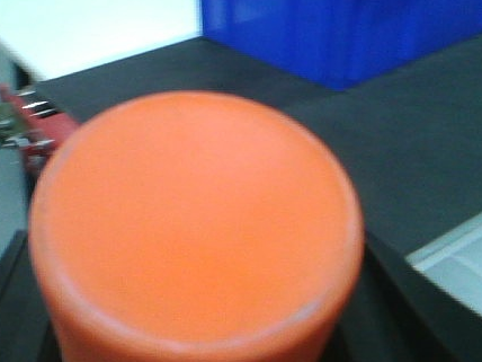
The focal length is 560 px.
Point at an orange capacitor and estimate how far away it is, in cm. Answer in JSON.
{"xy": [197, 234], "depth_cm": 7.8}
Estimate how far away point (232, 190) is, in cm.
8.3
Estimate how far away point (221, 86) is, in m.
0.767
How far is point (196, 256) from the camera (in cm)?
7.5
